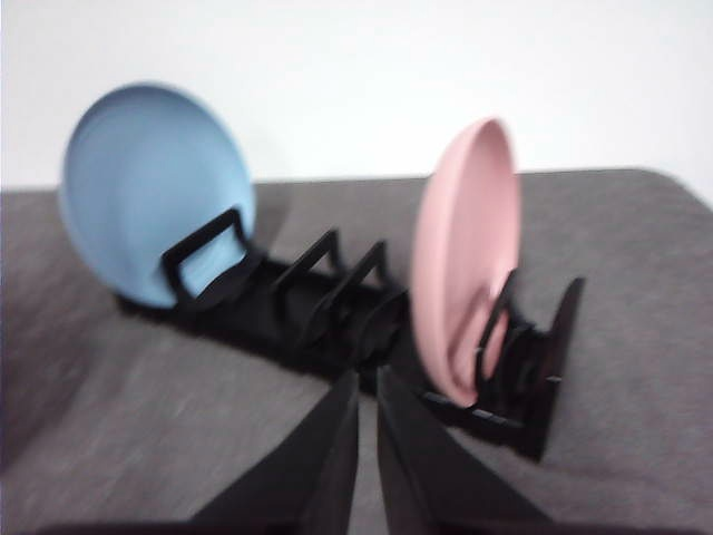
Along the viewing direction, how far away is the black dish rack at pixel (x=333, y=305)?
0.387 meters
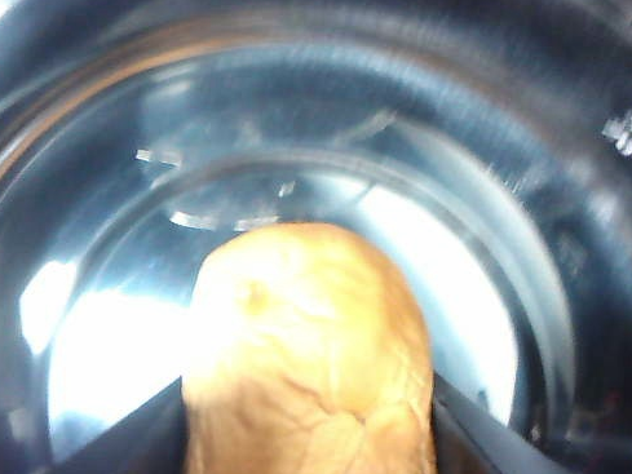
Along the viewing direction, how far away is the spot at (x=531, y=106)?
0.126 meters
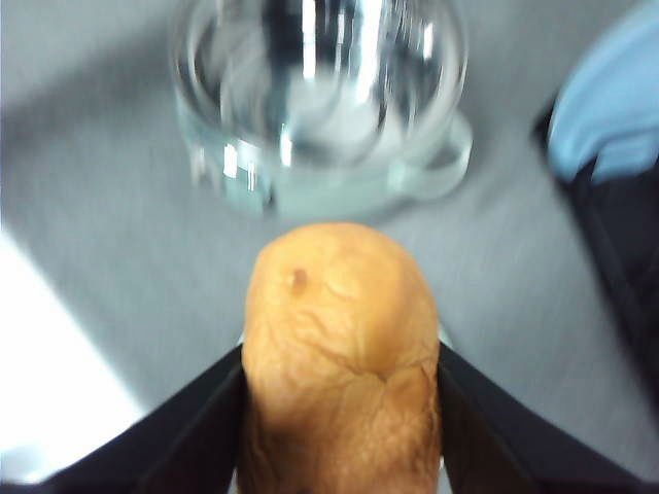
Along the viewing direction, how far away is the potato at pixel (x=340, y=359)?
0.093 meters
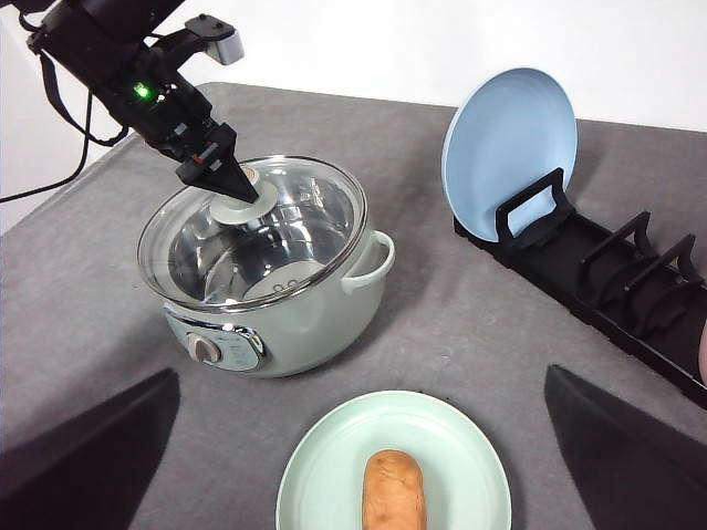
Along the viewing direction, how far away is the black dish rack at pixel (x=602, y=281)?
0.544 meters
